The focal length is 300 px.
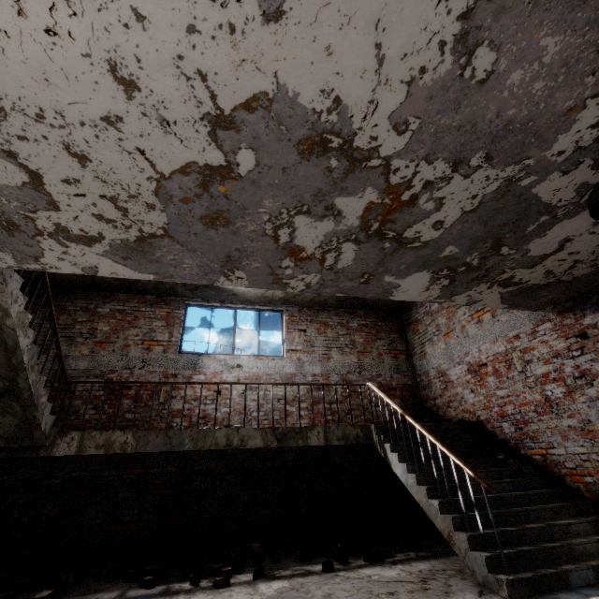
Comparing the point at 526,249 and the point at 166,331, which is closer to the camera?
the point at 526,249

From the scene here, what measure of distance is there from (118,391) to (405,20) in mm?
7419

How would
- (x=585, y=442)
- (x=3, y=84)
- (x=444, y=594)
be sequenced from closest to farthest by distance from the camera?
(x=3, y=84)
(x=444, y=594)
(x=585, y=442)

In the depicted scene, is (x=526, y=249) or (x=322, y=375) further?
(x=322, y=375)

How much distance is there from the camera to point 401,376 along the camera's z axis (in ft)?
26.9

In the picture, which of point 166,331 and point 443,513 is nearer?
point 443,513

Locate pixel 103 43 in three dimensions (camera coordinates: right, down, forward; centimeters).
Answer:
(-101, -132, 155)

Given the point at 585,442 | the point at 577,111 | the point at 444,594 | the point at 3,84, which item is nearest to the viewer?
the point at 3,84

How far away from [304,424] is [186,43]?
6.95 metres

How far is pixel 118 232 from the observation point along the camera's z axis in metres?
2.79

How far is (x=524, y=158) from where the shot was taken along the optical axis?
2.28m

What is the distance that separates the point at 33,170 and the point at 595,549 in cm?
673

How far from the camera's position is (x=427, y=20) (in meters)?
1.52

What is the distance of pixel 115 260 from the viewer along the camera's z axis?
316 centimetres

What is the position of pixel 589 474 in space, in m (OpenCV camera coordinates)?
(4.17, 2.51, 4.31)

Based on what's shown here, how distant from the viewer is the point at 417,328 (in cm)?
841

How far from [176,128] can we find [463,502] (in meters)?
4.84

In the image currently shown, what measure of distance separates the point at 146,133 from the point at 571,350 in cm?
617

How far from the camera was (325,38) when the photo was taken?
157 centimetres

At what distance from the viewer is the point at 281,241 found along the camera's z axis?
119 inches

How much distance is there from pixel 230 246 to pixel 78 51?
1.72 meters

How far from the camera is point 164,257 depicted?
124 inches

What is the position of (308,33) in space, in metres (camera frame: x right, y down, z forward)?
(0.05, -1.38, 1.55)
